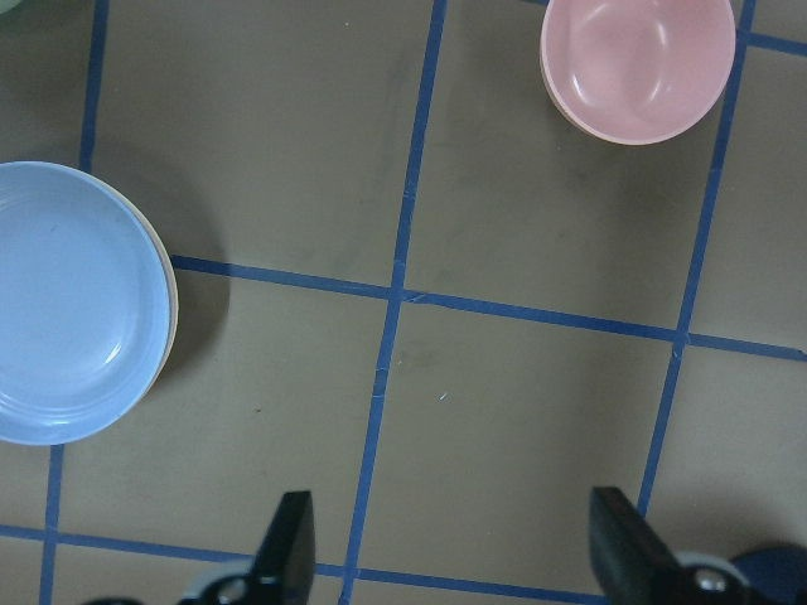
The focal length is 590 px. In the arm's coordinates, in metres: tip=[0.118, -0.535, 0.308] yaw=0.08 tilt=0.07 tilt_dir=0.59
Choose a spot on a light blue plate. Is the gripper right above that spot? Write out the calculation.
Light blue plate: pixel (85, 284)
Going straight down, the gripper lands at: (400, 350)
Offset right in the image ~ -0.239 m
Offset up in the image ~ 0.058 m
Image right, in the arm's axes = (cos(yaw), sin(yaw)) = (cos(0.08), sin(0.08)) = (0.997, 0.080)
Image up, in the arm's axes = (-sin(yaw), cos(yaw)) = (-0.080, 0.997)
Move = offset right * image right + offset up * image up = -0.239 * (0.997, 0.080) + 0.058 * (-0.080, 0.997) = (-0.243, 0.039) m
Target = tip + move = (0.118, -0.535) + (-0.243, 0.039) = (-0.125, -0.496) m
Length of the move = sqrt((-0.243)**2 + 0.039**2) = 0.246 m
Lined up (within 0.02 m)? 0.246 >= 0.02, so no
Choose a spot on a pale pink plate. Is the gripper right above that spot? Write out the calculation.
Pale pink plate: pixel (634, 69)
Going straight down, the gripper lands at: (400, 350)
Offset right in the image ~ 0.183 m
Offset up in the image ~ 0.214 m
Image right, in the arm's axes = (cos(yaw), sin(yaw)) = (cos(0.08), sin(0.08)) = (0.997, 0.080)
Image up, in the arm's axes = (-sin(yaw), cos(yaw)) = (-0.080, 0.997)
Move = offset right * image right + offset up * image up = 0.183 * (0.997, 0.080) + 0.214 * (-0.080, 0.997) = (0.165, 0.228) m
Target = tip + move = (0.118, -0.535) + (0.165, 0.228) = (0.283, -0.307) m
Length of the move = sqrt(0.165**2 + 0.228**2) = 0.281 m
Lined up (within 0.02 m)? 0.281 >= 0.02, so no
